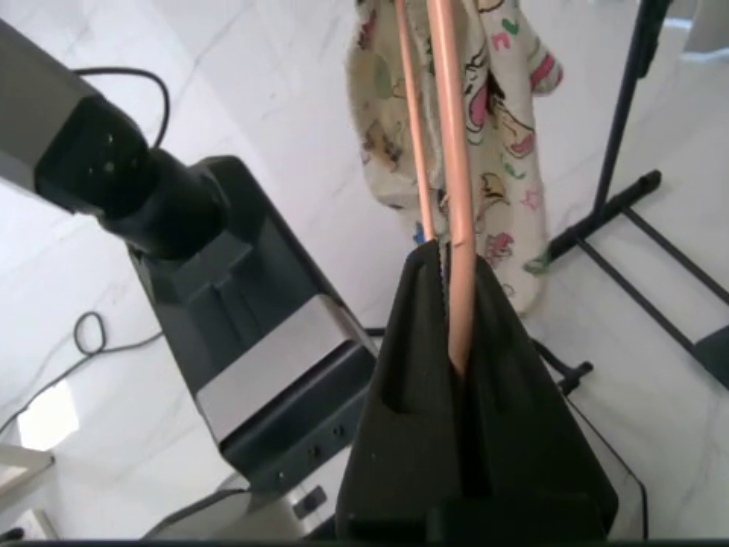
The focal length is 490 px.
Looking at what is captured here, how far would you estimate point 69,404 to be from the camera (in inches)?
52.33

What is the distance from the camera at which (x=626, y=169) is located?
122.0 centimetres

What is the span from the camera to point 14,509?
1.252m

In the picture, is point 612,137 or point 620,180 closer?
point 612,137

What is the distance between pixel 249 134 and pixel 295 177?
0.252m

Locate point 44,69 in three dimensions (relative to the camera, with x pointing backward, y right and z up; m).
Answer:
(-0.315, -0.197, 0.127)

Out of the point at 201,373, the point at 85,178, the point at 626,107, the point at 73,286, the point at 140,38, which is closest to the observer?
the point at 85,178

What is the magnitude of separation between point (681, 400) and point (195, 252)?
98.3 cm

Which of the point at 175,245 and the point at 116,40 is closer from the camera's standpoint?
the point at 175,245

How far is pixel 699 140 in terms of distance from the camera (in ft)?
3.945

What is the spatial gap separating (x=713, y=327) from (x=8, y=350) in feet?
6.019

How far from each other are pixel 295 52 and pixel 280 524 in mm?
1657

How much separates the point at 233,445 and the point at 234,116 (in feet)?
4.638

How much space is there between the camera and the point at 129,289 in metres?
1.439

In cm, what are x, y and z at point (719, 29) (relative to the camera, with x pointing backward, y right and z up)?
(-124.3, 96.3, 66.3)

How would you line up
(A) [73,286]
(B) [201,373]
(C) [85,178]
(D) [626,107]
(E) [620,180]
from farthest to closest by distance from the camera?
(A) [73,286] > (E) [620,180] > (D) [626,107] > (B) [201,373] > (C) [85,178]

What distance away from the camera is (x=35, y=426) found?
1333 millimetres

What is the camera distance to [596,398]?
39.61 inches

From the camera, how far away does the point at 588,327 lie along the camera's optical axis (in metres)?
1.071

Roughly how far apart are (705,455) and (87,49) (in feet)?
7.808

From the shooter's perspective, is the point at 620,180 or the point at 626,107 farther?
the point at 620,180

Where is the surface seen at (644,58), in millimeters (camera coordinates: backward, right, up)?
(-753, 453, 348)

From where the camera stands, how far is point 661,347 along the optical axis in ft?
3.301
